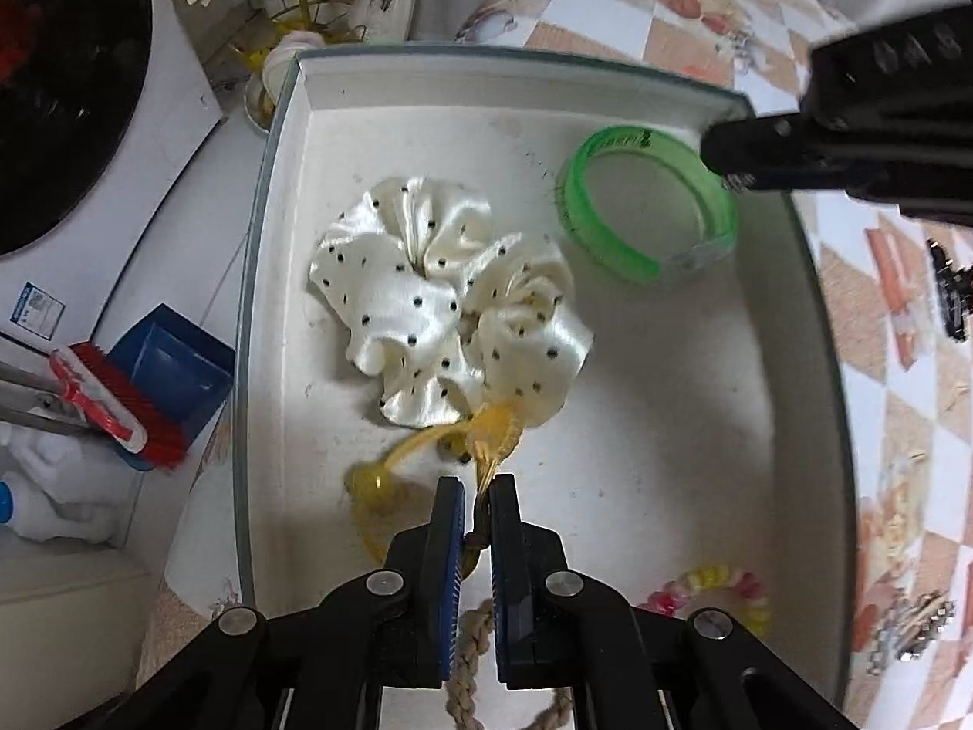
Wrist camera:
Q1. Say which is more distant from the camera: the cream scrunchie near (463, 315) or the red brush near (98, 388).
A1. The red brush.

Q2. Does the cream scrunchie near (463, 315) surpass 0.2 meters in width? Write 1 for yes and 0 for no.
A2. 0

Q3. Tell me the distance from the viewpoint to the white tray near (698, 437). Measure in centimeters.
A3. 16.8 centimeters.

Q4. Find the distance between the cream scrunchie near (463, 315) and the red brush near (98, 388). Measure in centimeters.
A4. 65.5 centimeters.

